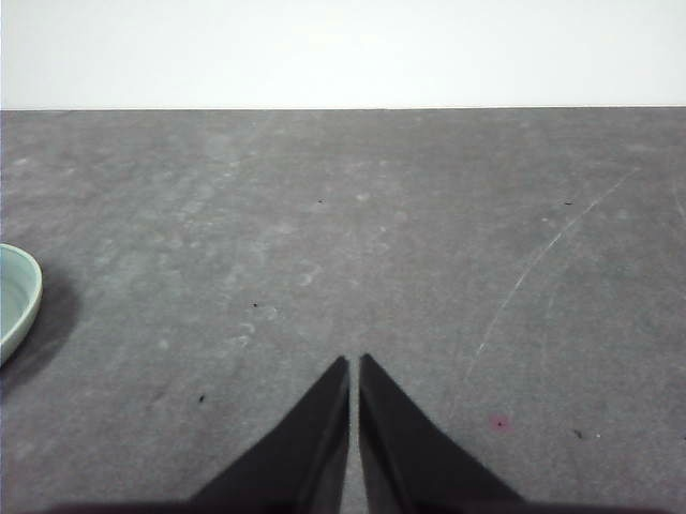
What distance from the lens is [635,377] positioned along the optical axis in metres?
0.274

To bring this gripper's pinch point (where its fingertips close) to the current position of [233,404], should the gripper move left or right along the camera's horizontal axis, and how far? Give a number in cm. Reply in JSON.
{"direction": "left", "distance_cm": 6.6}

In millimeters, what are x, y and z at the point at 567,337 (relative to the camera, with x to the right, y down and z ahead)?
(134, 51, 302)

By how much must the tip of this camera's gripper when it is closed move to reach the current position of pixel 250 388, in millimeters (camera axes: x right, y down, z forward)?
(-58, 46, 151)

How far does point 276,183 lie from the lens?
1.660ft

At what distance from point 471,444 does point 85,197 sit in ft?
1.448

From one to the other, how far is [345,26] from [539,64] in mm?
268

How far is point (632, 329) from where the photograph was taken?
0.307 metres

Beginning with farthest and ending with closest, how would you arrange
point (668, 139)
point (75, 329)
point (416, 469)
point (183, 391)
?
point (668, 139) → point (75, 329) → point (183, 391) → point (416, 469)

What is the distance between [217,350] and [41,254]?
0.212m

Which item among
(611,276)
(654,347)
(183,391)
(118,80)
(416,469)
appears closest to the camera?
(416,469)

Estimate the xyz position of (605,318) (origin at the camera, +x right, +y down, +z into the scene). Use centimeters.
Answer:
(16.5, 4.1, 31.6)

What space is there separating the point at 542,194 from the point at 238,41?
461mm

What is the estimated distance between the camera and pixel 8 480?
9.07 inches

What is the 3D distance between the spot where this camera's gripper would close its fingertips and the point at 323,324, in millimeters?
197

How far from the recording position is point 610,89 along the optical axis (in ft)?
2.199

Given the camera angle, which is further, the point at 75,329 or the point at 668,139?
the point at 668,139

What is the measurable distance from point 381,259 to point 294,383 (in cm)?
13.8

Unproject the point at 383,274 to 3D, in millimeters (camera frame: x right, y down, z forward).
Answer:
(24, 15, 364)

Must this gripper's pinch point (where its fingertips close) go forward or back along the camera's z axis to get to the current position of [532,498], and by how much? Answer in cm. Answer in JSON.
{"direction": "forward", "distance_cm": 9.5}

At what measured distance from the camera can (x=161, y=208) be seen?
466mm

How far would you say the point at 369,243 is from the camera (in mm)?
401

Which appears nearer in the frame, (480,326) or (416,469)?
(416,469)

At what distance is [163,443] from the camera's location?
0.243 meters

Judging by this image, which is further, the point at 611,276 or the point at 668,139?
the point at 668,139

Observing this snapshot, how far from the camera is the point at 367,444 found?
0.347 feet

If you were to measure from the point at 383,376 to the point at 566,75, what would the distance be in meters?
0.683
